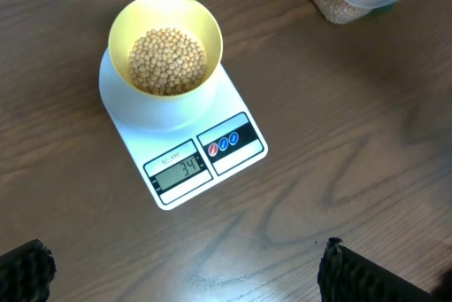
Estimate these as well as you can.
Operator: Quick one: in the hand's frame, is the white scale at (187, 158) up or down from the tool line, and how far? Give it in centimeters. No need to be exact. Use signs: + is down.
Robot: +8
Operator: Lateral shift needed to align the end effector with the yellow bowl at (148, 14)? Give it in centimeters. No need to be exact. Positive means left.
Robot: +5
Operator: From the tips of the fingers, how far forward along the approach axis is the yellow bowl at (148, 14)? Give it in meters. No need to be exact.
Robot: 0.29
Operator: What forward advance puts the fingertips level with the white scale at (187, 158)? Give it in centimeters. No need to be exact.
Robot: 24
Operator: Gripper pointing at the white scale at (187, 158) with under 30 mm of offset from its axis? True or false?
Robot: false
